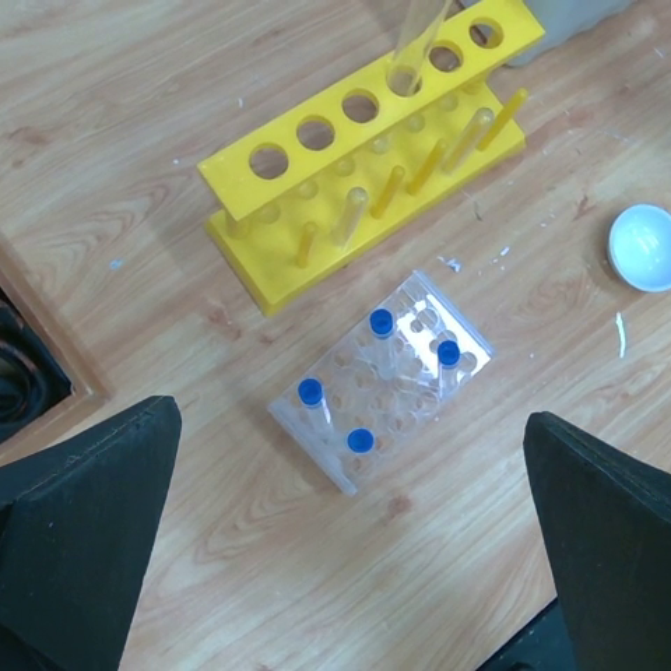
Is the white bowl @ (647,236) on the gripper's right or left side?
Right.
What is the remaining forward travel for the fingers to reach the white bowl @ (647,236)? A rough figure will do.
10 in.
